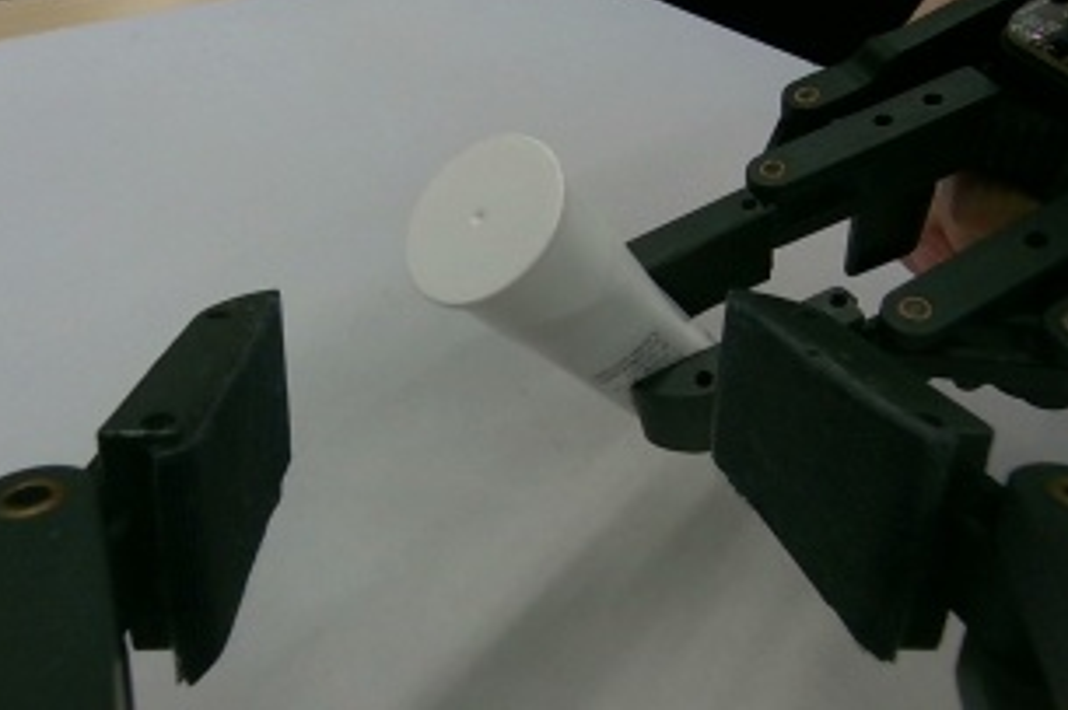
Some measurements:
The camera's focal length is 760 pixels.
From this photo, how wide is the cream pen cup at (516, 257)?
A: 0.02 m B: 0.05 m C: 0.01 m
A: 0.02 m

Tell me the distance from the viewpoint to the cream pen cup at (516, 257).
A: 0.05 m B: 0.10 m C: 0.02 m D: 0.01 m
B: 0.10 m

